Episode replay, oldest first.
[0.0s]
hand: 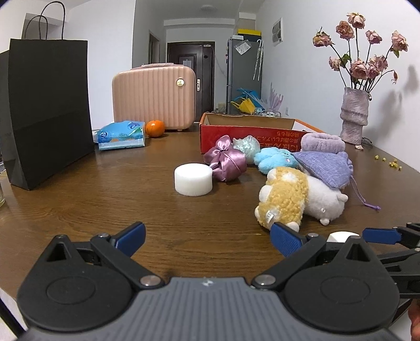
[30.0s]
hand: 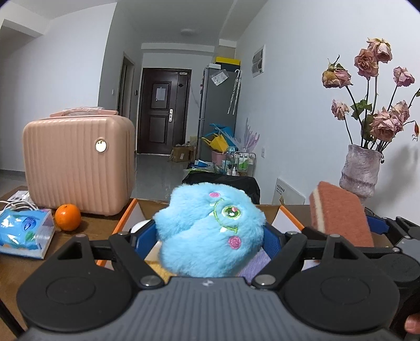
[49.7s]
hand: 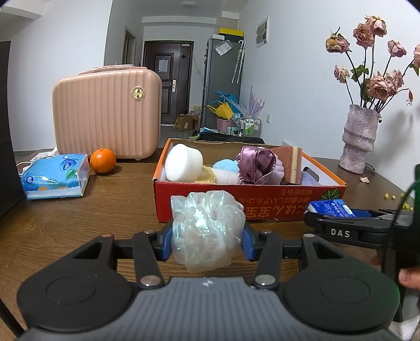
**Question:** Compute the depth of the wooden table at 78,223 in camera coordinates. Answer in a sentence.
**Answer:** From the viewpoint of this photo, the wooden table at 78,223 is 9.8 inches away.

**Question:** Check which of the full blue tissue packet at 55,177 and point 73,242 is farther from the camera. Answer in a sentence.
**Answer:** Of the two, the full blue tissue packet at 55,177 and point 73,242, the farther is the full blue tissue packet at 55,177.

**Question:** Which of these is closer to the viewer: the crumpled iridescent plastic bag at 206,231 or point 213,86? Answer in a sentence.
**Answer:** Of the crumpled iridescent plastic bag at 206,231 and point 213,86, the shallower in depth is the crumpled iridescent plastic bag at 206,231.

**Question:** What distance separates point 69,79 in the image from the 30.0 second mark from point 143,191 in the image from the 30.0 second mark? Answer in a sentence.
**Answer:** Measured in 3D, the distance from point 69,79 in the image from the 30.0 second mark to point 143,191 in the image from the 30.0 second mark is 77.3 inches.

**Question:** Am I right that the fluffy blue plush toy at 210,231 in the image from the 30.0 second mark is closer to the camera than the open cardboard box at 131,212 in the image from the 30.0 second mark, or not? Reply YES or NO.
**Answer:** YES.

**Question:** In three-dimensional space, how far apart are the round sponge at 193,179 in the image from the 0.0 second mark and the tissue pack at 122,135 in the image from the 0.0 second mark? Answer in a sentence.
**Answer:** The segment joining the round sponge at 193,179 in the image from the 0.0 second mark and the tissue pack at 122,135 in the image from the 0.0 second mark has a length of 12.1 inches.

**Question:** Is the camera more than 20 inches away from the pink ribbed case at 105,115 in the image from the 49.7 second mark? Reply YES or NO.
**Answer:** NO.

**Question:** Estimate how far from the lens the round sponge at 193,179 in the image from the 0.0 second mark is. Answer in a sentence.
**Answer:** Judging by eye, the round sponge at 193,179 in the image from the 0.0 second mark is 11.1 inches from the camera.

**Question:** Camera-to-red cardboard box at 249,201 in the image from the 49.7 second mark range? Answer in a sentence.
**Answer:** The z-distance from the camera to the red cardboard box at 249,201 in the image from the 49.7 second mark is 10.7 inches.

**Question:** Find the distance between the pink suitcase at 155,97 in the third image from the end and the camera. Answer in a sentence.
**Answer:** Along the camera's viewing axis, the pink suitcase at 155,97 in the third image from the end is 24.2 inches out.

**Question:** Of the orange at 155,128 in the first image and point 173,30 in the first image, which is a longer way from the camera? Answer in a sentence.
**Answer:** Between the orange at 155,128 in the first image and point 173,30 in the first image, the object deeper in the scene is point 173,30 in the first image.

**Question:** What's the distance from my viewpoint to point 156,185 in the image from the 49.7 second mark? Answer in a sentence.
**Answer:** From where the picture was taken, point 156,185 in the image from the 49.7 second mark is about 9.8 inches away.

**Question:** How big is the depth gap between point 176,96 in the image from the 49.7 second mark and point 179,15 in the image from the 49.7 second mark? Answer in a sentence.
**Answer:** The front-to-back separation from point 179,15 in the image from the 49.7 second mark back to point 176,96 in the image from the 49.7 second mark is 45.1 inches.

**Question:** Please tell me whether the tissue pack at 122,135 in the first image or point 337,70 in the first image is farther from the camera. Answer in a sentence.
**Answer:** Of the tissue pack at 122,135 in the first image and point 337,70 in the first image, the more remote from the camera is point 337,70 in the first image.

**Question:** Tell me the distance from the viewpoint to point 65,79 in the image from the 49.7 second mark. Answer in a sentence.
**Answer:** Judging by eye, point 65,79 in the image from the 49.7 second mark is 13.8 inches from the camera.

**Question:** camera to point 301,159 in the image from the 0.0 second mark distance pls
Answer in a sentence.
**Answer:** Point 301,159 in the image from the 0.0 second mark is at a depth of 10.5 inches.

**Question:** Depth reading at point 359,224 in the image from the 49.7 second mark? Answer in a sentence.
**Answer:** Point 359,224 in the image from the 49.7 second mark is at a depth of 5.3 inches.

